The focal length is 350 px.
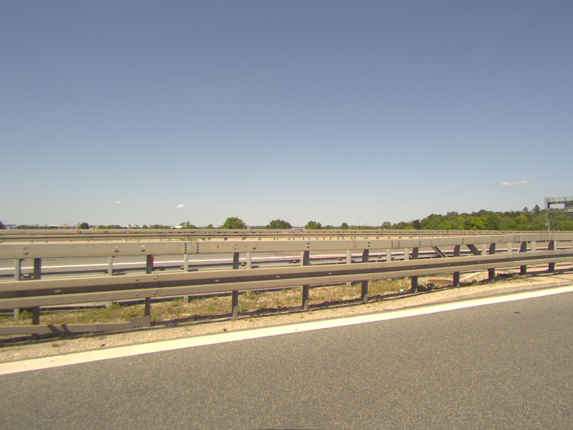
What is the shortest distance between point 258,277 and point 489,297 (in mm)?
4537

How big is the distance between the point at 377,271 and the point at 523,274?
185 inches

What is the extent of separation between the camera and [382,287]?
813cm

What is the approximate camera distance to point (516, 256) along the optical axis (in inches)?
337

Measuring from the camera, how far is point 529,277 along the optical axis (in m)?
8.49

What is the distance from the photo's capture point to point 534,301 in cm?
640

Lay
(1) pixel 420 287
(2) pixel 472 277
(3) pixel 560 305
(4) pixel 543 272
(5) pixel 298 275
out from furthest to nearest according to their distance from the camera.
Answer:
1. (4) pixel 543 272
2. (2) pixel 472 277
3. (1) pixel 420 287
4. (3) pixel 560 305
5. (5) pixel 298 275

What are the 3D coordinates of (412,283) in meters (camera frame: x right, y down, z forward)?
(2.67, 1.40, 7.43)

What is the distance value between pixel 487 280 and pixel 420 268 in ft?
7.25

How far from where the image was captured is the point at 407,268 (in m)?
6.85

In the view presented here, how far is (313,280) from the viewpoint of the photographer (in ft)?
19.2

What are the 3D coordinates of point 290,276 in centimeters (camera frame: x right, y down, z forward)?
(7, 96, 575)

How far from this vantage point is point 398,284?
8.36 m

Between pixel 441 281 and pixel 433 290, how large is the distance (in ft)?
4.96

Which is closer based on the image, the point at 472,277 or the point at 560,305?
the point at 560,305

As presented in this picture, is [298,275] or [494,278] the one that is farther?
[494,278]

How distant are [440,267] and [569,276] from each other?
159 inches

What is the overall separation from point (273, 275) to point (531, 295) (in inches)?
209

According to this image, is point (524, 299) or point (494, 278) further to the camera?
point (494, 278)

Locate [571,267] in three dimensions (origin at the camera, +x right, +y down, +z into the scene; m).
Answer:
(8.38, 1.48, 10.29)

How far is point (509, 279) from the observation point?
26.8 feet

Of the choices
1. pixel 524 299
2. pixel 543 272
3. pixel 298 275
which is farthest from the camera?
pixel 543 272

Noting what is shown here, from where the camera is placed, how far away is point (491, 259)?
811cm
